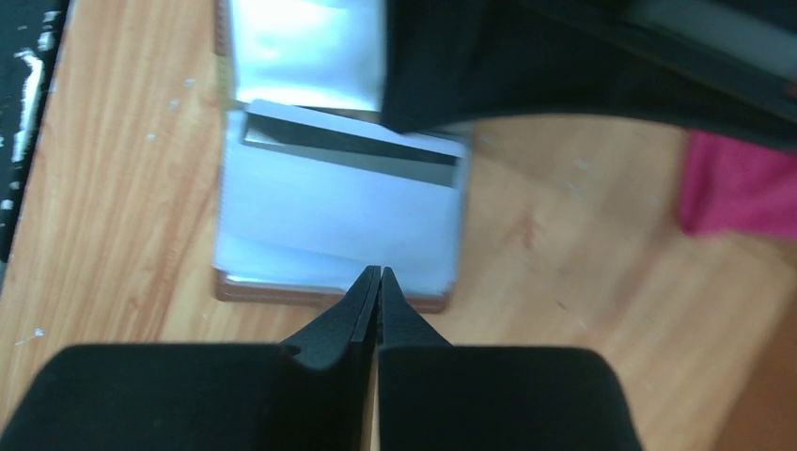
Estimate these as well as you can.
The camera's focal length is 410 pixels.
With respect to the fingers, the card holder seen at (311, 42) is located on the left.
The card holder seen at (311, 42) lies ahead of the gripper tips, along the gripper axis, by 70 mm.
